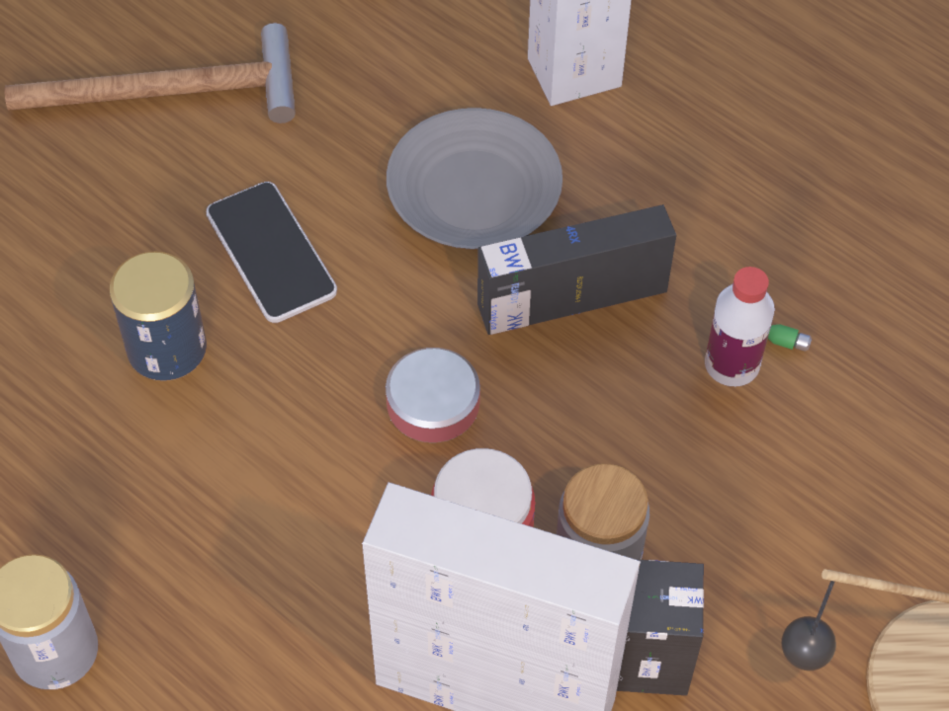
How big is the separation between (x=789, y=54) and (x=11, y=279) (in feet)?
2.685

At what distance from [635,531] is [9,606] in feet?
1.668

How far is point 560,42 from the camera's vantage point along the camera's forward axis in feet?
6.055

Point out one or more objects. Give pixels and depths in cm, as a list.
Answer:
- can (433,394): 170.2 cm
- ball (808,645): 147.6 cm

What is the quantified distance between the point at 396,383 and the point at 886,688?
50.1 cm

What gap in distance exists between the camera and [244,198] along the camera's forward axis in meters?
1.849

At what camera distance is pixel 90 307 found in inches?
70.51

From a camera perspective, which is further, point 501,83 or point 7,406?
point 501,83

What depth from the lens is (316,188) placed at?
186.7cm

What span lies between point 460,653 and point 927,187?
72.7cm

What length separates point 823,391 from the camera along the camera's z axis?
1.747 metres

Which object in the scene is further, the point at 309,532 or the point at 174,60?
the point at 174,60

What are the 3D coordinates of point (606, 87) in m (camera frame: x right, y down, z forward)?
(0.134, -0.273, 1.930)

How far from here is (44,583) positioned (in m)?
1.508

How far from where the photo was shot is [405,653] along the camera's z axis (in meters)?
1.511

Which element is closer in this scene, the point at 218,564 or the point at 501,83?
the point at 218,564

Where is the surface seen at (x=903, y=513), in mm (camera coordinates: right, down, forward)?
(380, 141, 1681)

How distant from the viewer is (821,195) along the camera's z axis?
6.124 ft
